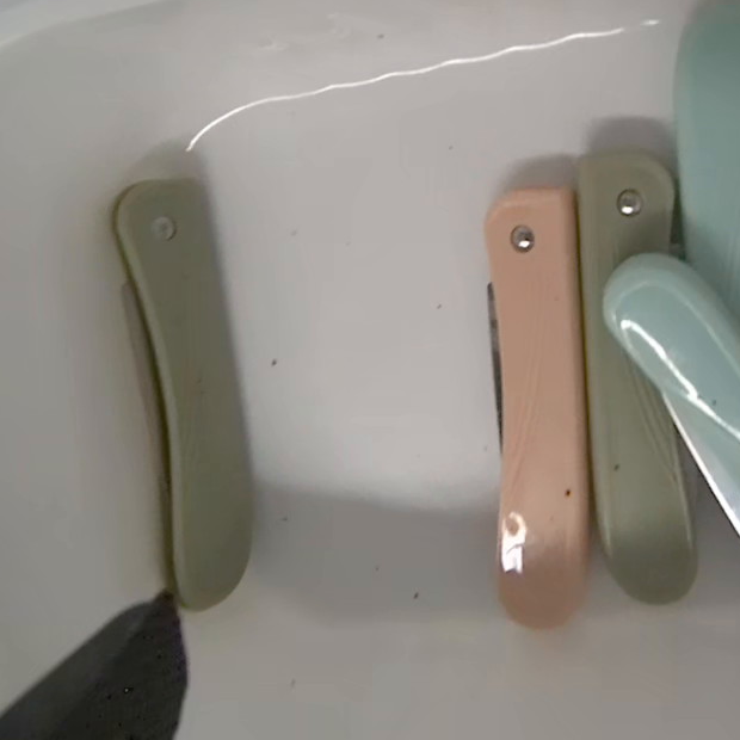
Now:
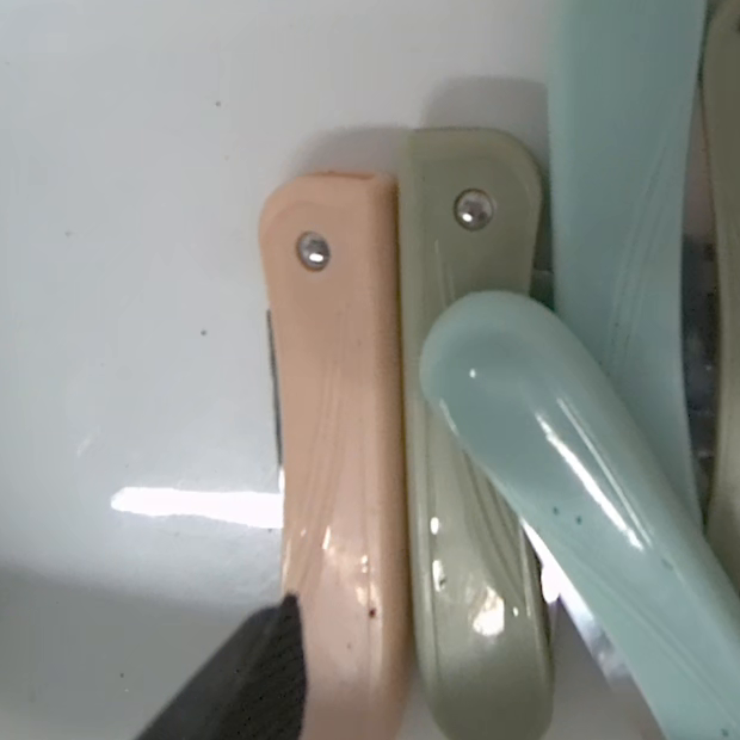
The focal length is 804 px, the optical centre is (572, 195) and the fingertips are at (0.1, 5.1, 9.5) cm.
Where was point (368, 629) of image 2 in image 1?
[565, 506]
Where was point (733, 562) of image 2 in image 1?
out of view
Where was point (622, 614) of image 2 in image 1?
out of view
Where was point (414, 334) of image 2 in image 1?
[592, 291]
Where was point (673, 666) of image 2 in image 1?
out of view
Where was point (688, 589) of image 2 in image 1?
out of view
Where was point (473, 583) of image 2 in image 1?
[638, 467]
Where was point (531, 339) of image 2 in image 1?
[677, 283]
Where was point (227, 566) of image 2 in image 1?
[453, 478]
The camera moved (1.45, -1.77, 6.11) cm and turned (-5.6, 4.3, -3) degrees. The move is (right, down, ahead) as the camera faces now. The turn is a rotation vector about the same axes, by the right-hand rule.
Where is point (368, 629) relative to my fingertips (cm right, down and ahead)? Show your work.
Same point in image 1: (565, 506)
Lens distortion: small
Without the rotation = (565, 506) rotated by (5.6, -4.3, 3) degrees = (492, 417)
Shift in y = 417 - 629 = -212 px
Pixels from centre = 417 - 195 = 222 px
Depth = (focal length · move down - pixels from centre · move ahead) / shift = (804 · (-1.77) - 222 · 6.11) / (-212) = (-1423.08 - 1356.42) / (-212) = -2779.5 / (-212) = 13.1 cm
Right of the camera ≈ -3.3 cm
Down from the camera ≈ 6.6 cm
Offset = (right, down, depth) - fingertips = (-3.3, 6.6, 13.1) - (0.1, 5.1, 9.5) = (-3.4, 1.5, 3.6) cm
Between the fingers? no
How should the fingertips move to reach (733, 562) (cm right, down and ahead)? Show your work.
Same point in image 1: out of view, so can't triangulate
Estimated depth ≈ 12.6 cm
Right of the camera ≈ 2.5 cm
Down from the camera ≈ 5.4 cm
Offset = (right, down, depth) - fingertips = (2.5, 5.4, 12.6) - (0.1, 5.1, 9.5) = (2.4, 0.3, 3.1) cm
Between the fingers? no
